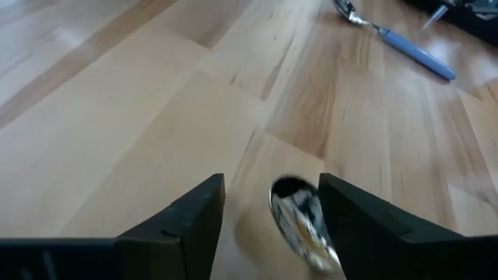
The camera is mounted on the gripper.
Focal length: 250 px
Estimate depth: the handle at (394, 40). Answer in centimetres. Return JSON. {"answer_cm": 26.4}
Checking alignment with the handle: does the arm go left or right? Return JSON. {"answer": "right"}
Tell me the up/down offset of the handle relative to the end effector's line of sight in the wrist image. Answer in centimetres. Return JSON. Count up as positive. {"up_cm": 6.7}
